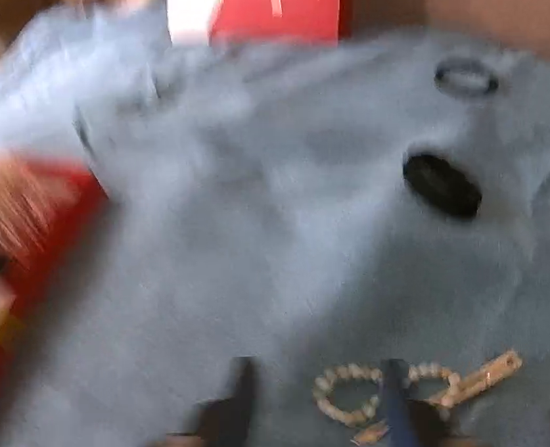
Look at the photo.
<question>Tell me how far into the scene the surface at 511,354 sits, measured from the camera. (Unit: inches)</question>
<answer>7 in</answer>
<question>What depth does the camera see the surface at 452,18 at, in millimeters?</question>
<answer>394 mm</answer>
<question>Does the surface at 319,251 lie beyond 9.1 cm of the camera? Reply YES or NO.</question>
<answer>YES</answer>
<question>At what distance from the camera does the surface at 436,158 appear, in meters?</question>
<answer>0.23 m</answer>
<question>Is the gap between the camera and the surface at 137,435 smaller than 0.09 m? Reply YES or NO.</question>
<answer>NO</answer>
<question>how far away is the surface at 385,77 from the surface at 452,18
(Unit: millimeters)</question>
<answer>168 mm</answer>
